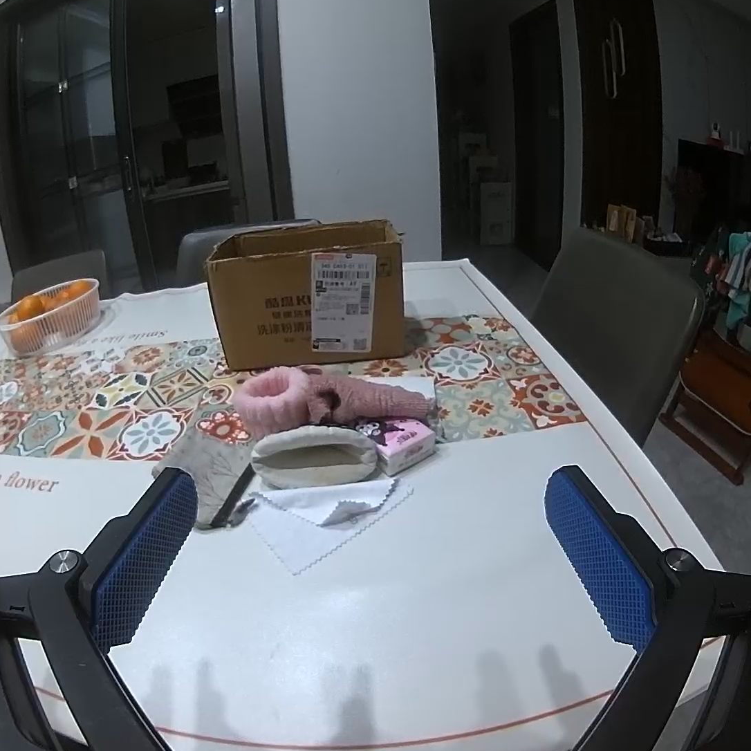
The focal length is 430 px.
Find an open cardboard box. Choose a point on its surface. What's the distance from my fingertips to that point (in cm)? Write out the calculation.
Where the fingertips would meet: at (373, 462), depth ≈ 12.9 cm
Open cardboard box: at (308, 304), depth ≈ 49.6 cm
Forward = object depth − fingertip depth = 49.6 − 12.9 = 36.7 cm
Right of the fingertips ≈ -7.3 cm
Down from the fingertips ≈ -8.4 cm
Straight-line distance = √(forward² + right² + down²) = √(36.7² + (-7.3)² + (-8.4)²) = 38.4 cm
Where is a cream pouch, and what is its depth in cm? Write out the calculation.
Pixel: (315, 456)
Edges: (252, 460), (374, 451)
Size in pixels = √((374 − 252)² + (460 − 451)²) = 122 px
Real size ≈ 10.4 cm
Depth = focal length × real size ÷ size in pixels = 430 × 10.4 ÷ 122 = 36.7 cm
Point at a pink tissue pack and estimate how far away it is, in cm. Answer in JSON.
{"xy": [408, 445], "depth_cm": 35.4}
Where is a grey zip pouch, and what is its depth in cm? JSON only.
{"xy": [215, 473], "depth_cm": 34.9}
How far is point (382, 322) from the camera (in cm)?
51.4
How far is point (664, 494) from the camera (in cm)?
28.6
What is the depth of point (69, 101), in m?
1.37
